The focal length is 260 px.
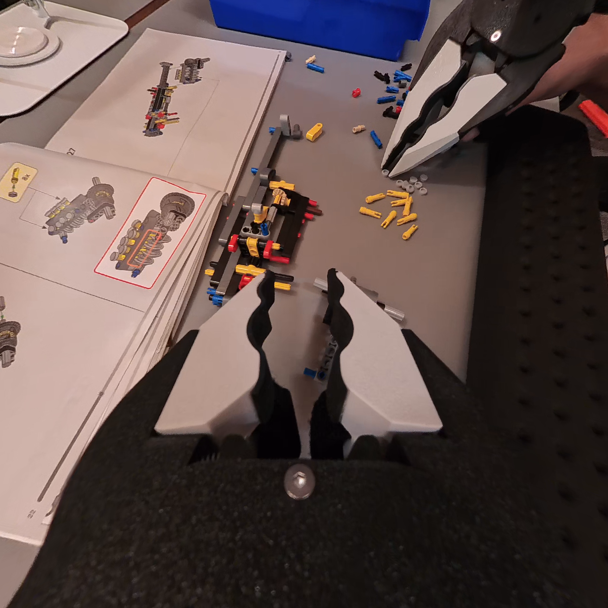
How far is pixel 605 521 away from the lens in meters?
0.140

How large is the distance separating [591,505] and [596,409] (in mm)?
57

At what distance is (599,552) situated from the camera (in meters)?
0.134

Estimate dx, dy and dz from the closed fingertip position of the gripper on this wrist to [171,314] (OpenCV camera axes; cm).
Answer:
(-9.8, 2.2, 3.7)

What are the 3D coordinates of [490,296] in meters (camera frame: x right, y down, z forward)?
(0.145, -0.006, 0.198)

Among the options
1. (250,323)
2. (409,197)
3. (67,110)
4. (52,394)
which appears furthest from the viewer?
(67,110)

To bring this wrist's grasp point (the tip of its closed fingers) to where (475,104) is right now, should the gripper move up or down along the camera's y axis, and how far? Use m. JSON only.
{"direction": "up", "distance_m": 0.149}

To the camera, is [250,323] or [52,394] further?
[52,394]

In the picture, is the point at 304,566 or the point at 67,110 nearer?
the point at 304,566

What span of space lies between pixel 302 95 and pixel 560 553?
44.8cm

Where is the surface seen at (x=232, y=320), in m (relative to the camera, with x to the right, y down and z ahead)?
(-0.027, 0.007, 0.098)

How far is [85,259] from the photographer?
203 mm

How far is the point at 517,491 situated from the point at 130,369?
20.5 centimetres

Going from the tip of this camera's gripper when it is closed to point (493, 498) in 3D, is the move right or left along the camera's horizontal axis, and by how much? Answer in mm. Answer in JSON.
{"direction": "right", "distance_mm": 38}

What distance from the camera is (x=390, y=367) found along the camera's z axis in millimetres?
80

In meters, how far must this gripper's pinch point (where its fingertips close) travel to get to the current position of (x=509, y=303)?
0.159

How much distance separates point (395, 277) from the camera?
8.63 inches

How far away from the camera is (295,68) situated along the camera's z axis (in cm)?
33.4

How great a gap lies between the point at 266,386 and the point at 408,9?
0.458m

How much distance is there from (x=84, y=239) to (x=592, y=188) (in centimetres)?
46.1

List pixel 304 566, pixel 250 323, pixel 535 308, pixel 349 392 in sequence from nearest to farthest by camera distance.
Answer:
pixel 304 566, pixel 349 392, pixel 250 323, pixel 535 308

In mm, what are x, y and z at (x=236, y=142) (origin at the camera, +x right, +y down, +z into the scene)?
(-71, -170, 268)

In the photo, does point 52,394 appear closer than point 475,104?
Yes

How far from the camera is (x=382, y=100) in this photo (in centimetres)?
31.1

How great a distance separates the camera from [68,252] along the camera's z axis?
0.667 feet

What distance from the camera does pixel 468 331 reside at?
0.667 ft

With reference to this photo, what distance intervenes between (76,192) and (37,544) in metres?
0.242
